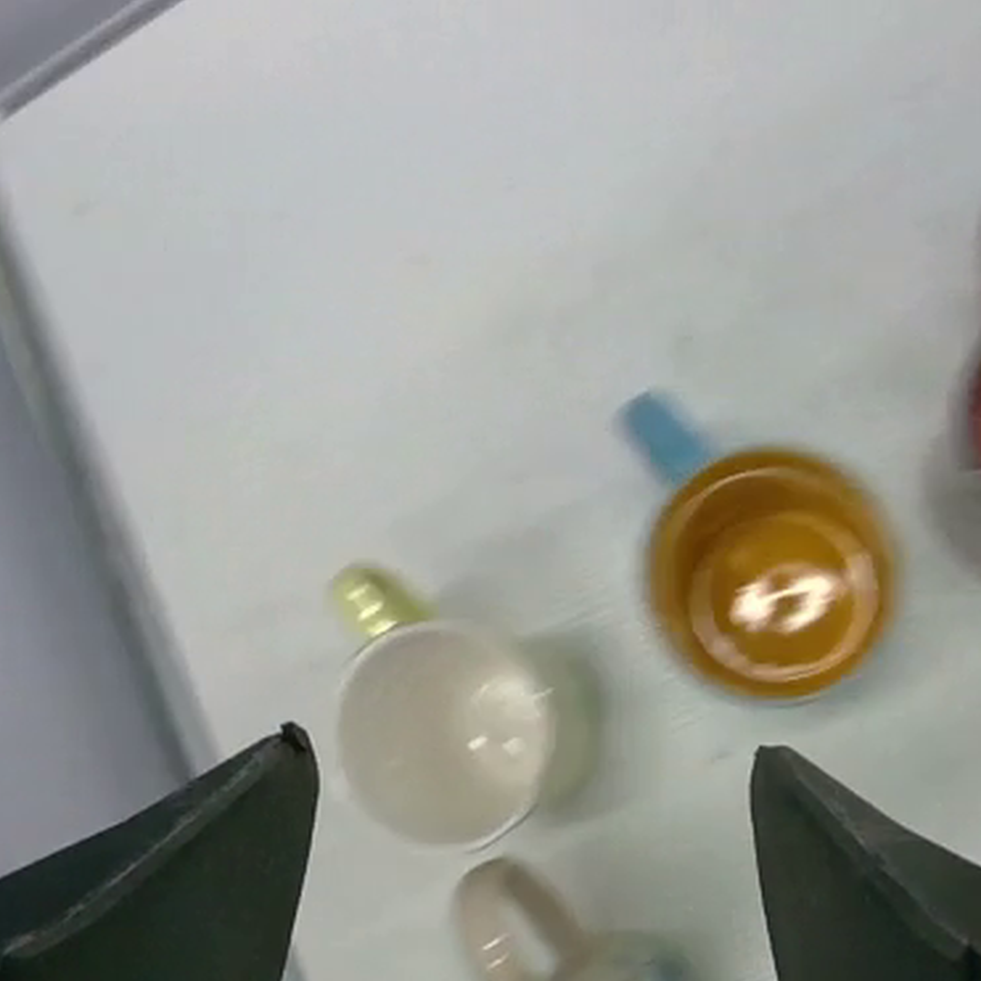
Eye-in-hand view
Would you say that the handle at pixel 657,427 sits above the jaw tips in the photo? Yes.
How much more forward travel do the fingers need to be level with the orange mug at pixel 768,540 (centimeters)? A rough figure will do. Still 23 centimeters.
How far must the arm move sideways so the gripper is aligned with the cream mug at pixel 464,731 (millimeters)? I'd say 41 millimeters to the left.
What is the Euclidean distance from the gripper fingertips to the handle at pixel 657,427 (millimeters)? 230 millimeters in a straight line.
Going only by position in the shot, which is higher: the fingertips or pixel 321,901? In the shot, the fingertips appear higher than pixel 321,901.
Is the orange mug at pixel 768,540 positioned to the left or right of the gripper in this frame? It's right for the orange mug at pixel 768,540.
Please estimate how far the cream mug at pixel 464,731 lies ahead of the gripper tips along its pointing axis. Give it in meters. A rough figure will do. 0.18 meters or so.
